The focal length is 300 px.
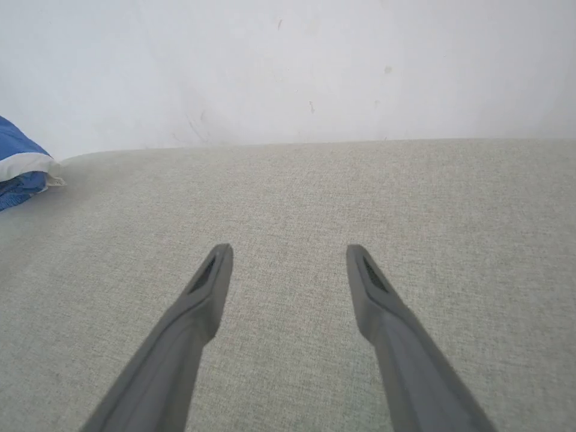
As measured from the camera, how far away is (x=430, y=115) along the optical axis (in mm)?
454

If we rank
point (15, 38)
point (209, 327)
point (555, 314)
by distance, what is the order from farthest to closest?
point (15, 38) > point (555, 314) > point (209, 327)

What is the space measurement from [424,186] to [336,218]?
8.4 cm

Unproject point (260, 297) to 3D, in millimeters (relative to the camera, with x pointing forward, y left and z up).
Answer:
(194, 18, -55)

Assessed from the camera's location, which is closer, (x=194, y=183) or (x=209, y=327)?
(x=209, y=327)

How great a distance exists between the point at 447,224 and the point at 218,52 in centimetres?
46.6

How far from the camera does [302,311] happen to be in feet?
0.588

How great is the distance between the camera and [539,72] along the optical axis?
1.224 ft

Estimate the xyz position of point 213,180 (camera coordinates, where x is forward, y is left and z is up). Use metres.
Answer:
(0.342, 0.085, 0.041)

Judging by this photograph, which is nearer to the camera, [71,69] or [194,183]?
[194,183]

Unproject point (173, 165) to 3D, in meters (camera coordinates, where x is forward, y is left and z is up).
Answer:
(0.409, 0.156, 0.069)

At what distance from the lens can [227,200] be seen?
0.298 metres

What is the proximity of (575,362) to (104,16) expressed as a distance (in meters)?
0.746

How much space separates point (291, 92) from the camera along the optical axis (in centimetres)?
50.8

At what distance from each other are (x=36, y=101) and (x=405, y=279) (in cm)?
95.8

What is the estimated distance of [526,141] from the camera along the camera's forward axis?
289 mm

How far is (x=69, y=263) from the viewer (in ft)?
0.887

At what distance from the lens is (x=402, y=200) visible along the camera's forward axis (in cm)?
24.6

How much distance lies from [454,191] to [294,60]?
1.132 ft

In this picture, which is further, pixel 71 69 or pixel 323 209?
pixel 71 69

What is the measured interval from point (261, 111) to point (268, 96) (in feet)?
0.105

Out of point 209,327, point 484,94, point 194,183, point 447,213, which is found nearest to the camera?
point 209,327

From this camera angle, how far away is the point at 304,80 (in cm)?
48.9
